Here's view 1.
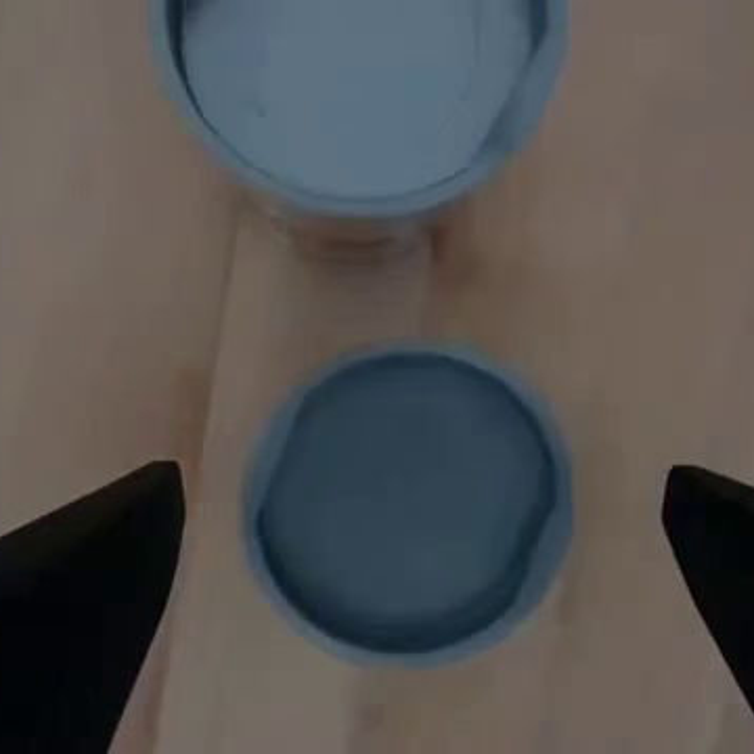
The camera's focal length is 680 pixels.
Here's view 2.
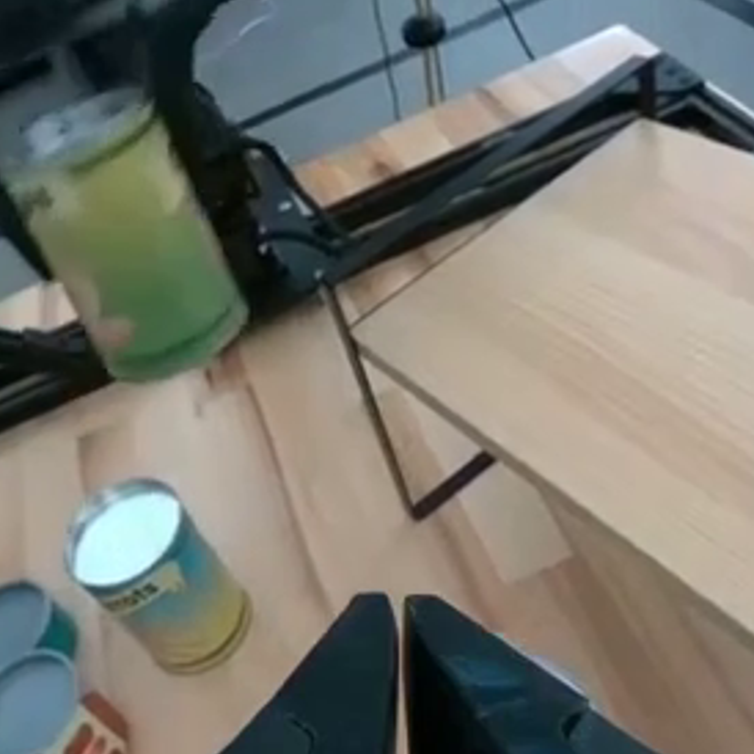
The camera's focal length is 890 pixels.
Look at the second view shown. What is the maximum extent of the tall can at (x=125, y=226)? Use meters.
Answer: 0.106 metres
